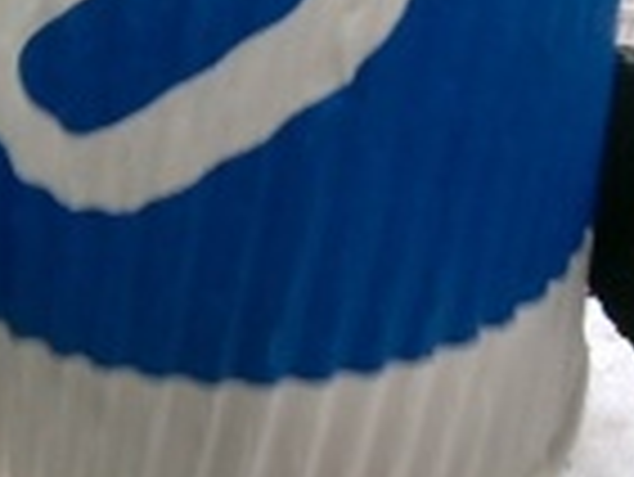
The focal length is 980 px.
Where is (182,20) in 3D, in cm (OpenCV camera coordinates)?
(-1.1, -1.7, 7.6)

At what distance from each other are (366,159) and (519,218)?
18 millimetres

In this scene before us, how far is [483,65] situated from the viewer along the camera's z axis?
8.3cm

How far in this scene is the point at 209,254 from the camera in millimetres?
84

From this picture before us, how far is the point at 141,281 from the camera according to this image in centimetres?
8.5

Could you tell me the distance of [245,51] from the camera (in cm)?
7.7

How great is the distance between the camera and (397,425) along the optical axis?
3.73 inches

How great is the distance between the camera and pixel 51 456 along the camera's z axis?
9.5cm

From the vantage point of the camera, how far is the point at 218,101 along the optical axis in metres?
0.079

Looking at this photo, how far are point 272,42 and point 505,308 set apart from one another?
0.036 m

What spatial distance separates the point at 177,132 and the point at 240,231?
0.010 metres

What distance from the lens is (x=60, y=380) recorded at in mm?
91

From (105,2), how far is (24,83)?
0.40 inches

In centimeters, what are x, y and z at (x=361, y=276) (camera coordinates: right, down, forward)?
(0.4, 0.3, 8.7)

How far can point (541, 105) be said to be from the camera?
0.088 m

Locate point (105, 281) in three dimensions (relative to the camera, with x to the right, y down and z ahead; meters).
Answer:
(-0.019, 0.004, 0.086)
